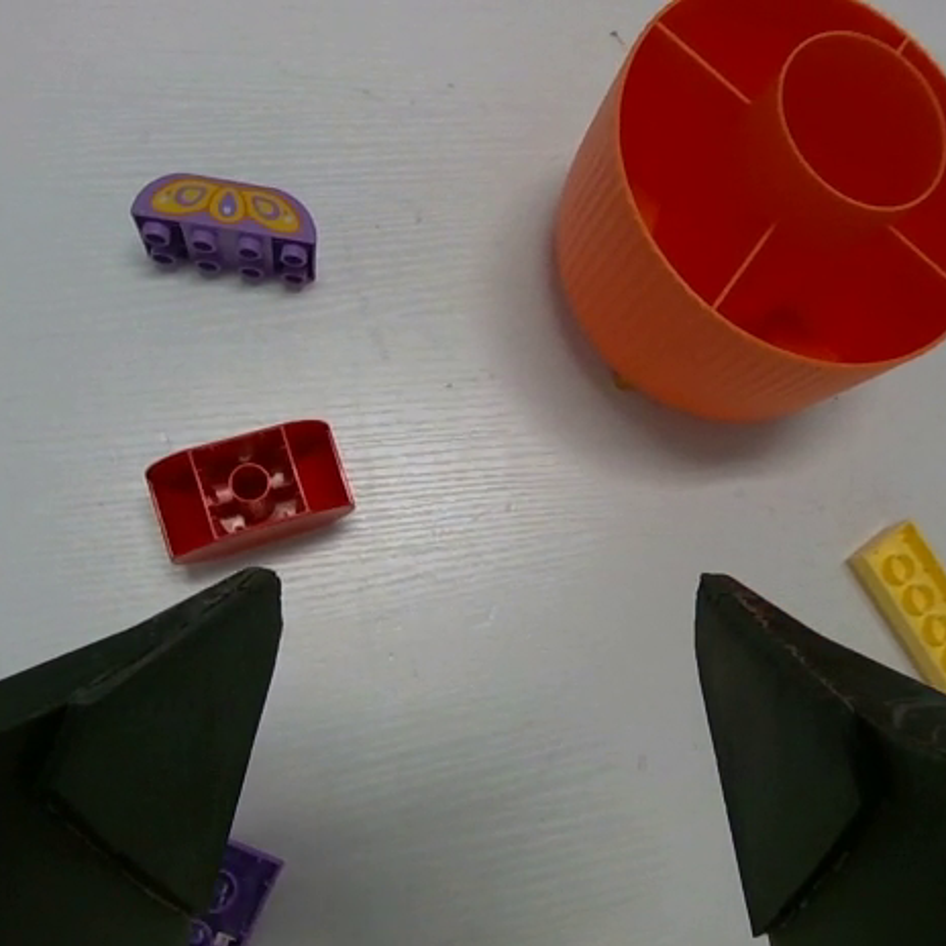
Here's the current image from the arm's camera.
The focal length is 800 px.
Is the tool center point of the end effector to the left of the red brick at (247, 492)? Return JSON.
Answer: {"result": false}
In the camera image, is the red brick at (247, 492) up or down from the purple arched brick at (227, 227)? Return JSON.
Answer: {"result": "down"}
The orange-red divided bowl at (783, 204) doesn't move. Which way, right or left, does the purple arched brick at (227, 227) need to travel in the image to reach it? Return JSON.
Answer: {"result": "right"}
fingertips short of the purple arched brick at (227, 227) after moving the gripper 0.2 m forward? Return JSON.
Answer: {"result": false}
